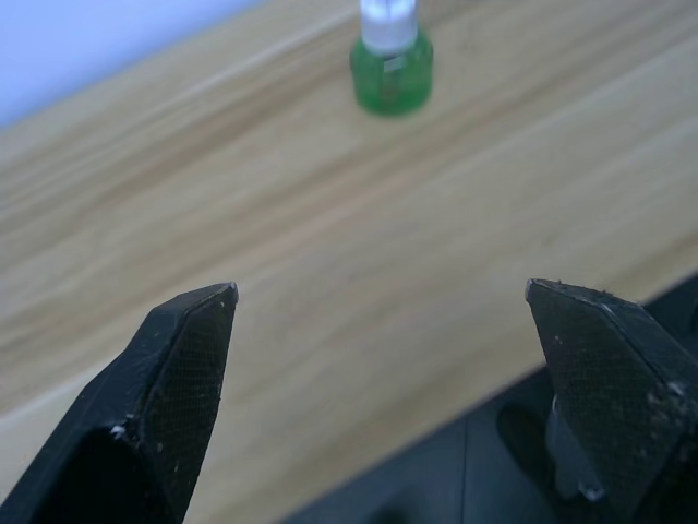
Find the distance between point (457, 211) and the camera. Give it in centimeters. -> 21.3
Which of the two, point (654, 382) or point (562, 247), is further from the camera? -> point (562, 247)
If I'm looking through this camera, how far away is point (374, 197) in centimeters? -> 22.3
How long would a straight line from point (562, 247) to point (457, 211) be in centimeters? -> 5.1
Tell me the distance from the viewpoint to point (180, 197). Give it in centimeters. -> 24.3
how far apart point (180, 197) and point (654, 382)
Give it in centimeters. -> 23.6
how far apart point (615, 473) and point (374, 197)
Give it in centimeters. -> 17.2
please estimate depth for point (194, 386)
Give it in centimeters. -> 7.3
